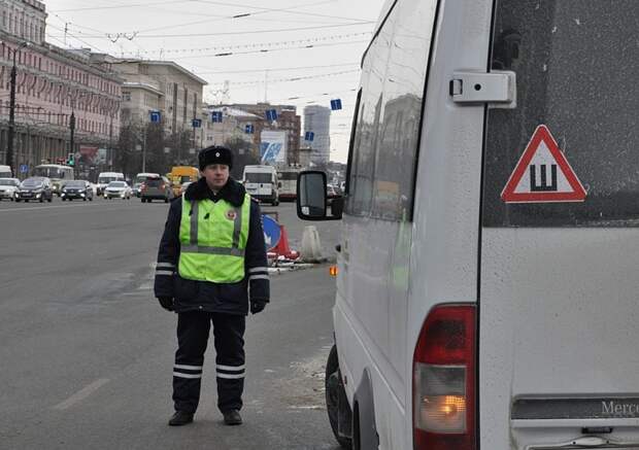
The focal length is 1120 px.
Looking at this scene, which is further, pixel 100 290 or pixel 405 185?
pixel 100 290

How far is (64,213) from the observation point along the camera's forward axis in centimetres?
4853

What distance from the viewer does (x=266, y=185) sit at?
248 feet

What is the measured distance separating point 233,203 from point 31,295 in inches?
378

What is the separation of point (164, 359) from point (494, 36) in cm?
758

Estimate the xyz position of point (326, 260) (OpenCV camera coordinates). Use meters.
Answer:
(0.14, 0.74, 23.67)

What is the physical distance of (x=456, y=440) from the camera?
305 cm

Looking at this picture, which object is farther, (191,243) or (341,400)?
(191,243)

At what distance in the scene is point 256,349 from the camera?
11.0m

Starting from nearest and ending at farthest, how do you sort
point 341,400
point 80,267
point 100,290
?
point 341,400, point 100,290, point 80,267

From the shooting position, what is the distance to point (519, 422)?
3.04 metres

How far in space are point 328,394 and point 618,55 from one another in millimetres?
4039

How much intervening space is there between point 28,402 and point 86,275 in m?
11.9

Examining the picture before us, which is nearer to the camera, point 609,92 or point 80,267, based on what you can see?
point 609,92

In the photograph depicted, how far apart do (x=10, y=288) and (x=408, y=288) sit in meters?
14.5

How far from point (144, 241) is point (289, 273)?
10617mm

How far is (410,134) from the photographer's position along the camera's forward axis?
3.39 metres

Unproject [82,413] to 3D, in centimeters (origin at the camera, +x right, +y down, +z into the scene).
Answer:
(-163, 130, 770)

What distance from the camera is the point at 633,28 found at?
10.0 ft

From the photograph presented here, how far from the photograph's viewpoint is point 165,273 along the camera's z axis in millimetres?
7078

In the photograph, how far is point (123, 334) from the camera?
39.3ft

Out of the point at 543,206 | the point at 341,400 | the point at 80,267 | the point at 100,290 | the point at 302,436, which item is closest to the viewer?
the point at 543,206

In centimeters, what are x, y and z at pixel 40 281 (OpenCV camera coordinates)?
(-453, 92, 1817)
